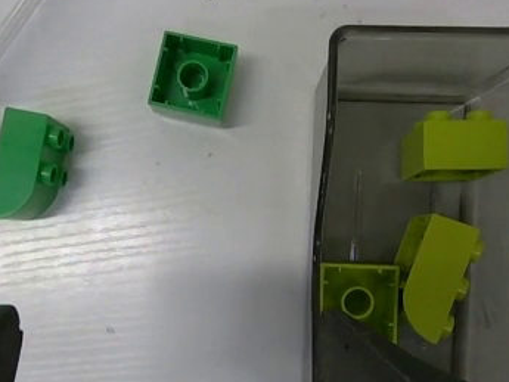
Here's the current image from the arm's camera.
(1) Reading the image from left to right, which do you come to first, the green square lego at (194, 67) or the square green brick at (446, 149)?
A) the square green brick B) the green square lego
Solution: B
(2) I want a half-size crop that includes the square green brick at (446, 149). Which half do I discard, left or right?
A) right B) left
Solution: B
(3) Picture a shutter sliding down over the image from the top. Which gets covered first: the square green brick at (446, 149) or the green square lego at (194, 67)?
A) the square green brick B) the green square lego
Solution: B
